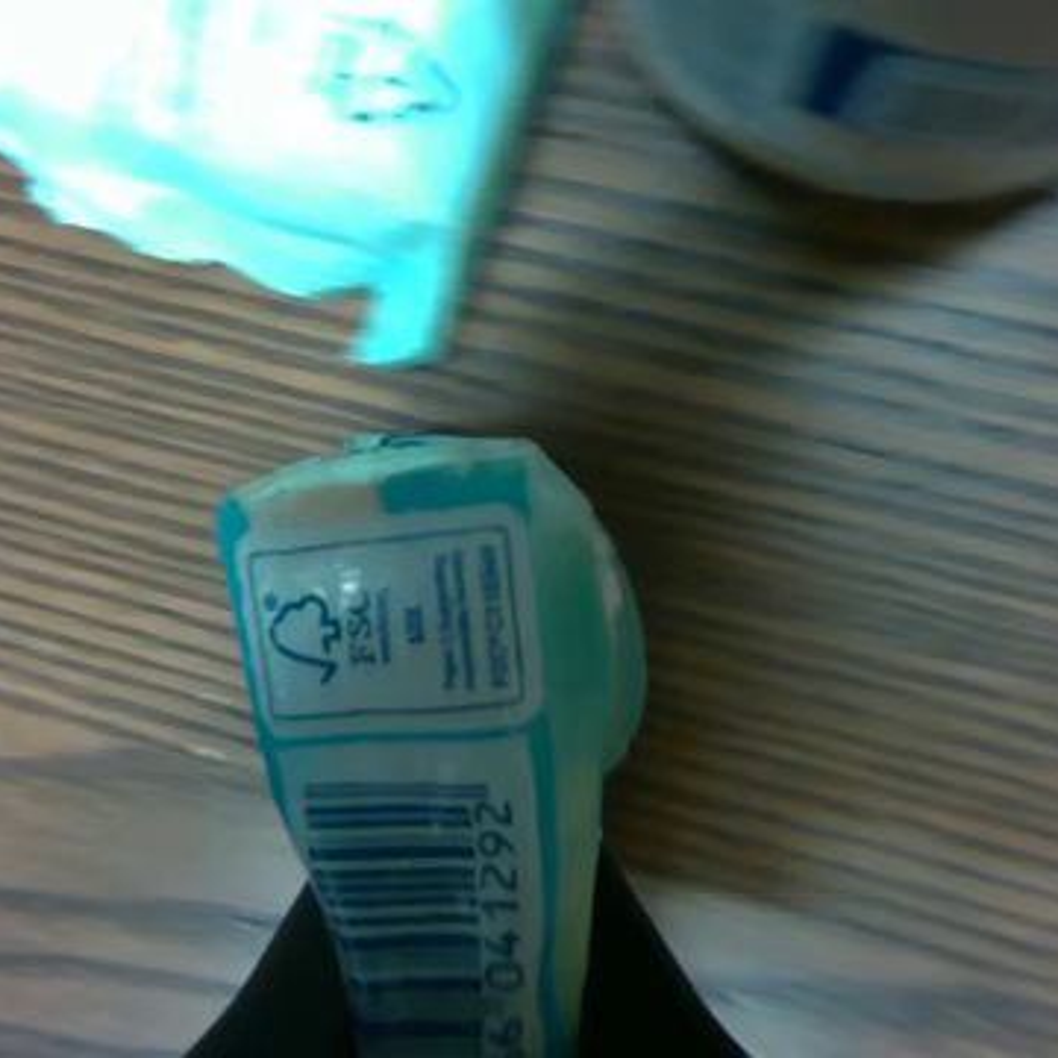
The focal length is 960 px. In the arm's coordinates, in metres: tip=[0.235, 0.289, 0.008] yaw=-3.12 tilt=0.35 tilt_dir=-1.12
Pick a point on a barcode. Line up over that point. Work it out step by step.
Barcode: pixel (407, 839)
Going straight down, the gripper lands at: (497, 875)
Offset right in the image ≈ -0.001 m
Offset up in the image ≈ 0.017 m
Image right, in the arm's axes = (cos(yaw), sin(yaw)) = (cos(-3.12), sin(-3.12)) = (-1.000, -0.022)
Image up, in the arm's axes = (-sin(yaw), cos(yaw)) = (0.022, -1.000)
Move = offset right × image right + offset up × image up = -0.001 × (-1.000, -0.022) + 0.017 × (0.022, -1.000) = (0.001, -0.017) m
New position = tip + move = (0.235, 0.289) + (0.001, -0.017) = (0.236, 0.272) m
Length of the move = √(0.001² + (-0.017)²) = 0.017 m
Lined up before the move (within 0.02 m)? 0.017 < 0.02, so yes
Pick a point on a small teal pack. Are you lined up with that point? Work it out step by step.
Small teal pack: pixel (427, 577)
Going straight down, the gripper lands at: (497, 875)
Offset right in the image ≈ 0.001 m
Offset up in the image ≈ 0.035 m
Image right, in the arm's axes = (cos(yaw), sin(yaw)) = (cos(-3.12), sin(-3.12)) = (-1.000, -0.022)
Image up, in the arm's axes = (-sin(yaw), cos(yaw)) = (0.022, -1.000)
Move = offset right × image right + offset up × image up = 0.001 × (-1.000, -0.022) + 0.035 × (0.022, -1.000) = (0.000, -0.035) m
New position = tip + move = (0.235, 0.289) + (0.000, -0.035) = (0.235, 0.254) m
Length of the move = √(0.000² + (-0.035)²) = 0.035 m
Lined up (within 0.02 m)? 0.035 ≥ 0.02, so no
